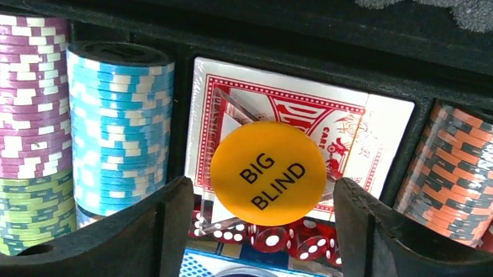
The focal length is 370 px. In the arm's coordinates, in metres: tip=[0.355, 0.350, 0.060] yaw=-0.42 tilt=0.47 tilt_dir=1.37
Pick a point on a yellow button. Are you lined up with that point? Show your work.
Yellow button: at (268, 175)
Going straight down, the gripper lands at: (262, 180)
Offset right in the picture ≈ 0.002 m
Offset up in the picture ≈ 0.003 m
Picture right, in the arm's axes = (cos(yaw), sin(yaw)) = (cos(-0.42), sin(-0.42)) = (0.913, -0.408)
Picture up, in the arm's axes = (-sin(yaw), cos(yaw)) = (0.408, 0.913)
Move = offset right · picture right + offset up · picture up = 0.002 · (0.913, -0.408) + 0.003 · (0.408, 0.913) = (0.003, 0.002) m
New position = tip + move = (0.355, 0.350) + (0.003, 0.002) = (0.358, 0.352) m
Length of the move = √(0.003² + 0.002²) = 0.004 m
Lined up (within 0.02 m)? 0.004 < 0.02, so yes
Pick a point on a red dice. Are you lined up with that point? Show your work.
Red dice: at (268, 237)
Going straight down, the gripper lands at: (262, 180)
Offset right in the picture ≈ 0.000 m
Offset up in the picture ≈ -0.037 m
Picture right, in the arm's axes = (cos(yaw), sin(yaw)) = (cos(-0.42), sin(-0.42)) = (0.913, -0.408)
Picture up, in the arm's axes = (-sin(yaw), cos(yaw)) = (0.408, 0.913)
Move = offset right · picture right + offset up · picture up = 0.000 · (0.913, -0.408) + (-0.037) · (0.408, 0.913) = (-0.015, -0.034) m
New position = tip + move = (0.355, 0.350) + (-0.015, -0.034) = (0.340, 0.316) m
Length of the move = √((-0.015)² + (-0.034)²) = 0.037 m
Lined up (within 0.02 m)? 0.037 ≥ 0.02, so no
